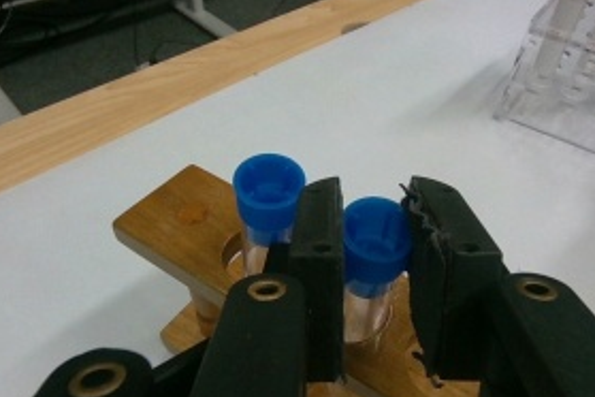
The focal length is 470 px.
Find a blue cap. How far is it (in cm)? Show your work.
Position in the image: (269, 176)
Endpoints: (268, 154), (268, 231)
Span in the image = 231 - 154 = 77 px
Physical span ≈ 1.6 cm
Distance = focal length × physical span / span in the image = 470 × 1.6 / 77 = 9.8 cm
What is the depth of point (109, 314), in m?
0.215
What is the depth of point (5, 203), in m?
0.258
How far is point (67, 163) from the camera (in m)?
0.284
